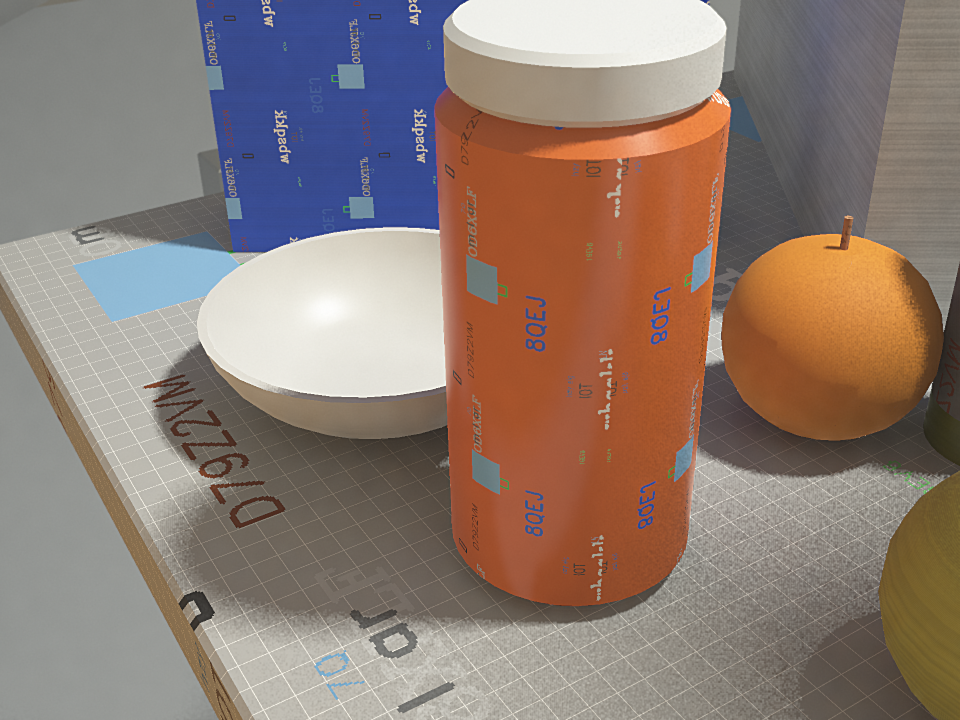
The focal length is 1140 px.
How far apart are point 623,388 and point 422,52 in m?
0.223

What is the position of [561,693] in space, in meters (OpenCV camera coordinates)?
(0.020, 0.081, 0.277)

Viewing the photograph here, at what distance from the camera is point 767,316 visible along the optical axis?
1.103ft

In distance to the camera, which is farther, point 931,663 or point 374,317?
point 374,317

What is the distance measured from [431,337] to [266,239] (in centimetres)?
10.7

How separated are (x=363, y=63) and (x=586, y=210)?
0.231 m

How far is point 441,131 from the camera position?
0.817 ft

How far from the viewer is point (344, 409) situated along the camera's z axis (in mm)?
329

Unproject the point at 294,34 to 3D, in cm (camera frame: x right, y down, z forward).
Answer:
(-7.1, -12.4, 43.4)

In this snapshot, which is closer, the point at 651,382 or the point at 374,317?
the point at 651,382

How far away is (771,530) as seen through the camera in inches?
12.84

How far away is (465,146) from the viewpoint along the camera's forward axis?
241 millimetres

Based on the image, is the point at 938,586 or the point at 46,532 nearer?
the point at 938,586

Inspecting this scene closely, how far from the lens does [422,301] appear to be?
421 mm

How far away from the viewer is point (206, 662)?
0.296m

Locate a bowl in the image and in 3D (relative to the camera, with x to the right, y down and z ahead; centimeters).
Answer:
(336, 333), at (-5.2, -1.0, 41.4)

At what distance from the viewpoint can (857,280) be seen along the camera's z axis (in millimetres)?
330

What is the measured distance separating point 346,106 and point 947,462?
0.256 meters
